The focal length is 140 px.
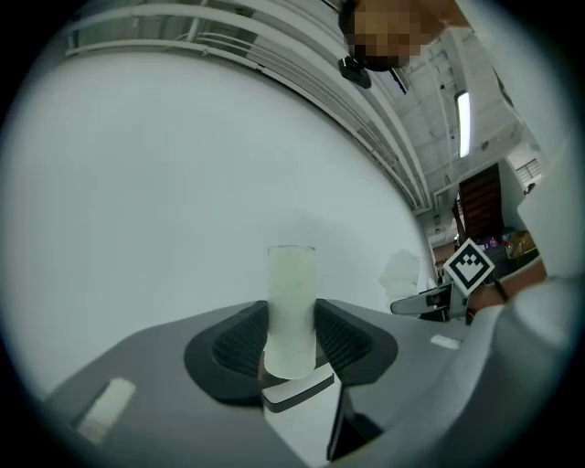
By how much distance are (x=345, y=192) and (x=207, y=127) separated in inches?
26.35

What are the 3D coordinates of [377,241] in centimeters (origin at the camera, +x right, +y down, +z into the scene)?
(50.1, 5.3, 73.6)

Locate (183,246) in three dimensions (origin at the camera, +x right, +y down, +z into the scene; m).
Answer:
(-0.213, 0.027, 0.226)

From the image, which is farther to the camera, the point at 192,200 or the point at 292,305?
the point at 192,200

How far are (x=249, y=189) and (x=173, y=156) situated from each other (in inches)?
8.72

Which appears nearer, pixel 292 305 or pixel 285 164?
pixel 292 305

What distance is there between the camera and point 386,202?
3.859 ft

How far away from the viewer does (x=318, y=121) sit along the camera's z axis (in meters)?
0.882

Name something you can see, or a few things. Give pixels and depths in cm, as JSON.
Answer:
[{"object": "tube", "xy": [290, 311], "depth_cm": 10.1}]

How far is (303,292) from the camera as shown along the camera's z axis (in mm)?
104

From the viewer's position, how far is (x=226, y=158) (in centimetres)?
34.7

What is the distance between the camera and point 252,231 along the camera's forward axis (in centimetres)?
32.7

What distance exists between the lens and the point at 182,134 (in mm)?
281

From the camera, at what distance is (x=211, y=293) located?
229 mm

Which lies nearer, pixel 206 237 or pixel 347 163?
pixel 206 237

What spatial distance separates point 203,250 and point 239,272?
0.289 ft

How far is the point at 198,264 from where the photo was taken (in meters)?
0.234

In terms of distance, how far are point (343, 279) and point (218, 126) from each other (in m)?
0.683
